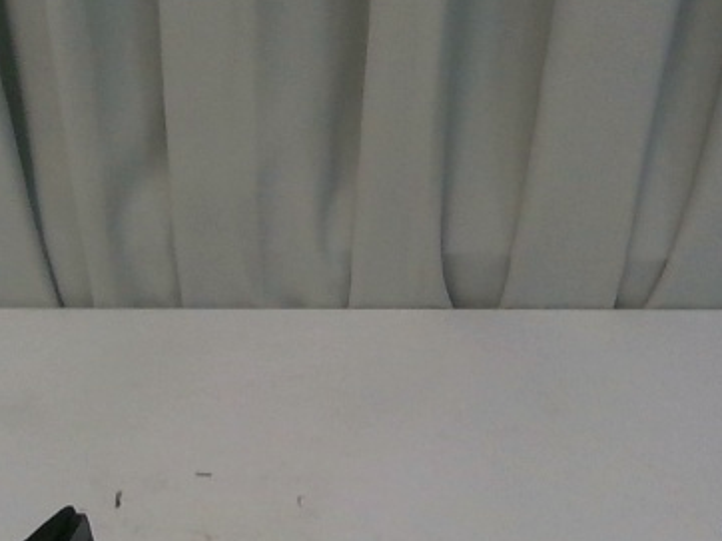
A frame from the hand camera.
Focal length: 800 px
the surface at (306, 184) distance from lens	23.7 inches
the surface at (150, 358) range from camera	24.4 inches
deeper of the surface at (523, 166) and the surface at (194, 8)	the surface at (523, 166)
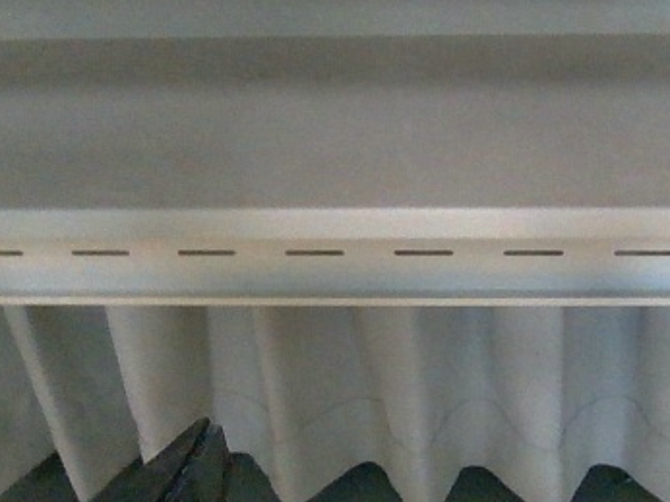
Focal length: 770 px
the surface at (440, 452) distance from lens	31.6 inches
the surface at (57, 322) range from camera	31.1 inches
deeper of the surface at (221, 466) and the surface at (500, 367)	the surface at (500, 367)
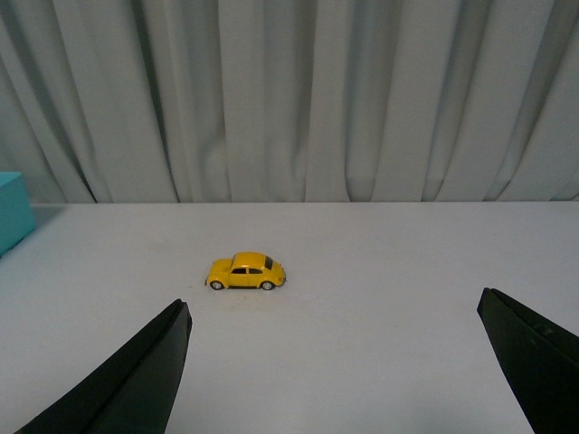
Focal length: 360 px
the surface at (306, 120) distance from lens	23.4 inches
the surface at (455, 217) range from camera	26.3 inches
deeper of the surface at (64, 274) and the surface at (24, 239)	the surface at (24, 239)
